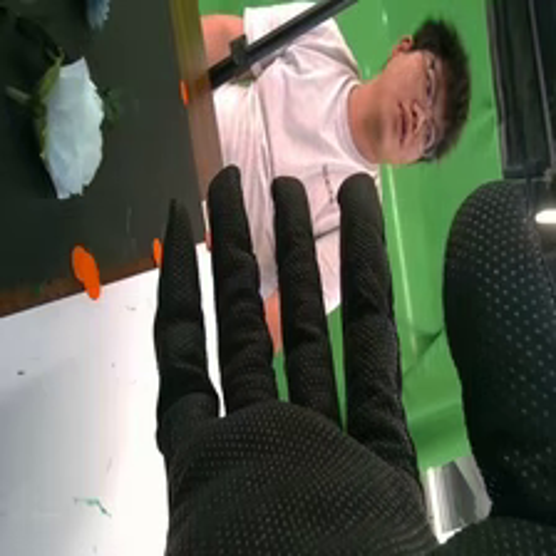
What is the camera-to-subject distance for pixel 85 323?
0.546ft

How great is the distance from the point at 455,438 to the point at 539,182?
1480 mm

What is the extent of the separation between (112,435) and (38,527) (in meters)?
0.048

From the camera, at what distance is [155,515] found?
0.660 ft

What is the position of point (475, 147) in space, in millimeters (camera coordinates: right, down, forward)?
(882, -328, 1260)

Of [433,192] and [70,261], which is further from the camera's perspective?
[433,192]

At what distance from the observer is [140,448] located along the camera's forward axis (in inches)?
7.72

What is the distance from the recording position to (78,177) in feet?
0.517

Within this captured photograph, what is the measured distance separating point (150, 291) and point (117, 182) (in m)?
0.054

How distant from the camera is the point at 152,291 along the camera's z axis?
23.7cm

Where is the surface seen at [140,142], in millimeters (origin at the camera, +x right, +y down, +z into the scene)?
(-126, -67, 250)

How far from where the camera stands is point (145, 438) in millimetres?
202

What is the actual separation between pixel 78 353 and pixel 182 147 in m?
0.205

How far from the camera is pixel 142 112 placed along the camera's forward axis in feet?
0.851

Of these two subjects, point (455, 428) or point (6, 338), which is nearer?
point (6, 338)

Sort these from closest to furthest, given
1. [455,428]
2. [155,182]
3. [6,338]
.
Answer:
[6,338], [155,182], [455,428]

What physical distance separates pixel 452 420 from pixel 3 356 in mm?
1525

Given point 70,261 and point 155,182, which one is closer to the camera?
point 70,261

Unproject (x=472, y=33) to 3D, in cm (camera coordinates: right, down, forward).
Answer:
(81.0, -57.6, 117.2)

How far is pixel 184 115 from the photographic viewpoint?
35.3cm

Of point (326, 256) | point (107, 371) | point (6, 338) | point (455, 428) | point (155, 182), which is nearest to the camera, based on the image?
point (6, 338)

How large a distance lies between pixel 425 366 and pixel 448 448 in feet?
0.768

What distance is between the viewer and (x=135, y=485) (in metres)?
0.186
